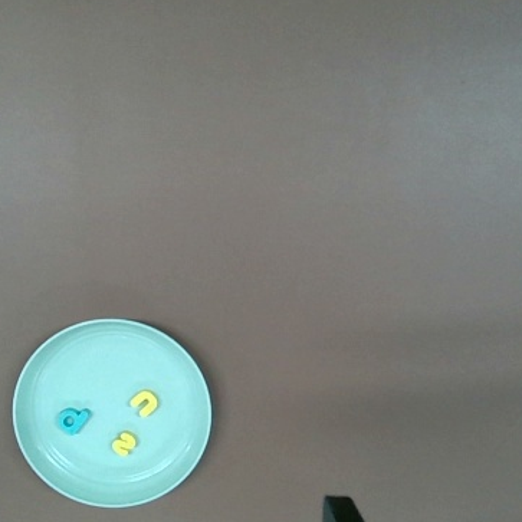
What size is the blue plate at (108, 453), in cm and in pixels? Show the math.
Physical size ≈ 19.8 cm
Edges: (13, 413), (210, 413)
Size in pixels = 210 - 13 = 197 px
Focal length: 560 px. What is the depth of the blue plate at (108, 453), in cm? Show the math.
Distance from the camera = focal length × physical size / size in pixels = 560 × 19.8 / 197 = 56.3 cm
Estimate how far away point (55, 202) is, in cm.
55.0
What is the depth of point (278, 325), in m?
0.569
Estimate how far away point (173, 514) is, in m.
0.601
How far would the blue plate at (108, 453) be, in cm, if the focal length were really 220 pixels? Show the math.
Distance from the camera = focal length × physical size / size in pixels = 220 × 19.8 / 197 = 22.1 cm
